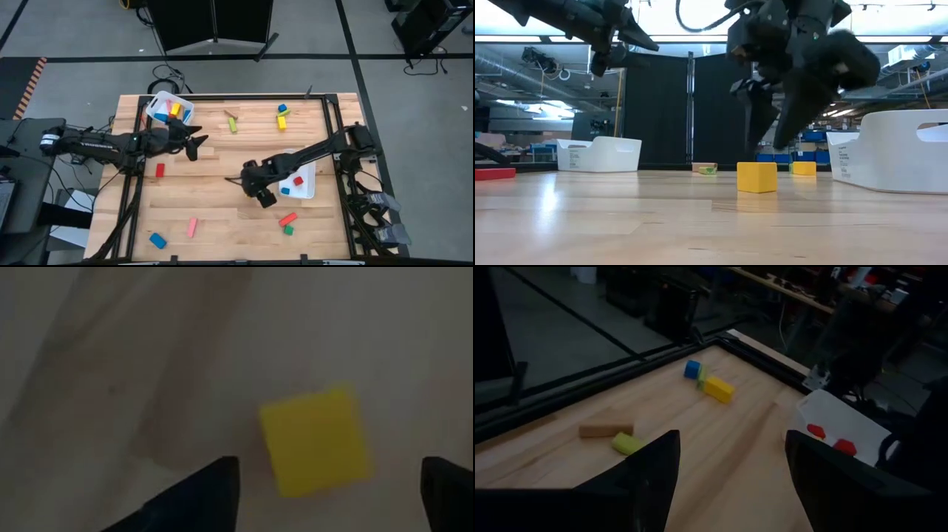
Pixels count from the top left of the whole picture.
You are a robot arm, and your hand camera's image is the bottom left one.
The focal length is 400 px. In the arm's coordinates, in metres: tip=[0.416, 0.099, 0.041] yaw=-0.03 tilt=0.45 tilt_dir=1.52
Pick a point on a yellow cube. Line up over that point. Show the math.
Yellow cube: at (316, 440)
Spot straight below the gripper: (328, 469)
Gap right in the image ≈ -0.003 m
Gap up in the image ≈ 0.009 m
Image right, in the arm's axes = (cos(yaw), sin(yaw)) = (cos(-0.03), sin(-0.03)) = (1.000, -0.030)
Image up, in the arm's axes = (-sin(yaw), cos(yaw)) = (0.030, 1.000)
Move = gap right × image right + gap up × image up = -0.003 × (1.000, -0.030) + 0.009 × (0.030, 1.000) = (-0.003, 0.009) m
Goal = tip + move = (0.416, 0.099) + (-0.003, 0.009) = (0.413, 0.108) m
Length of the move = √((-0.003)² + 0.009²) = 0.009 m
Lined up already (within 0.02 m)? 0.009 < 0.02, so yes
